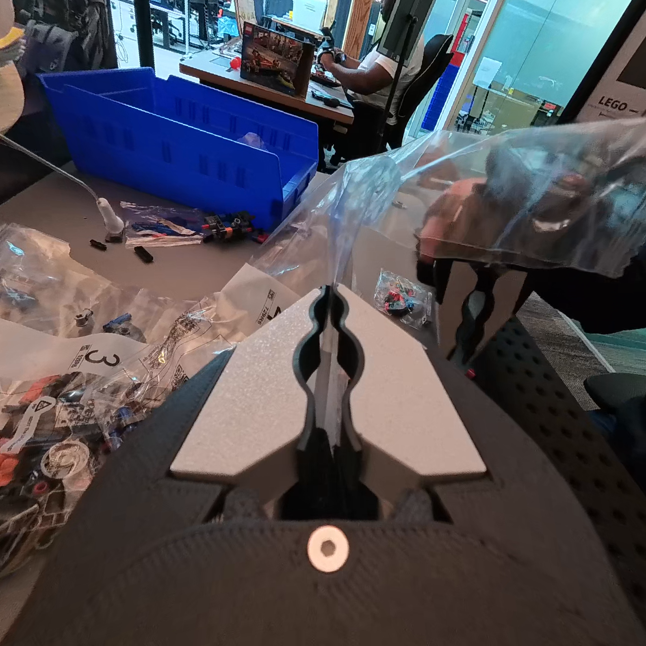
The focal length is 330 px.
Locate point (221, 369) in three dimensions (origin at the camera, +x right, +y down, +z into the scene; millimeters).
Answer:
(-27, 12, 89)

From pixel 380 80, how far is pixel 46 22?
5.558ft

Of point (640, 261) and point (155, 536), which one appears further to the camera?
point (640, 261)

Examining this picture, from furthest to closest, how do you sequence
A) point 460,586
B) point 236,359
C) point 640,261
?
point 640,261 > point 236,359 > point 460,586

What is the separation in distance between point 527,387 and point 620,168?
8.54 inches

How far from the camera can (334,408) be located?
0.255 m

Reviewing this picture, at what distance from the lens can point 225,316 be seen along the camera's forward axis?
28.3cm

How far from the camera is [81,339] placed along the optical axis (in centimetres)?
23.9

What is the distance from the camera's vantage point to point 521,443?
2.68 inches

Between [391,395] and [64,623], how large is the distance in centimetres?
6.7

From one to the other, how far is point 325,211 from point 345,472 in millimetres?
178

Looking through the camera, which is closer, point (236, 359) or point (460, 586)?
point (460, 586)

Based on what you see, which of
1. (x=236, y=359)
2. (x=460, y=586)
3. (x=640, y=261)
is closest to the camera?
(x=460, y=586)

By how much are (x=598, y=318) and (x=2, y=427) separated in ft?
1.906

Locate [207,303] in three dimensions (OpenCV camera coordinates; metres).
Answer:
(-0.110, -0.019, 0.313)

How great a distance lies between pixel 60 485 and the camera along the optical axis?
0.173 meters

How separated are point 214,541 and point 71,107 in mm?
508

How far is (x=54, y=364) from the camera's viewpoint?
0.223 m

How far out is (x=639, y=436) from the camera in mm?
358

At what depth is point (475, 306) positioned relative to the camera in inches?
14.97

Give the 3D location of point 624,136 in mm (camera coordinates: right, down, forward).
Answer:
(155, -96, 163)

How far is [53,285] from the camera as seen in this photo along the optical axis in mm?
265
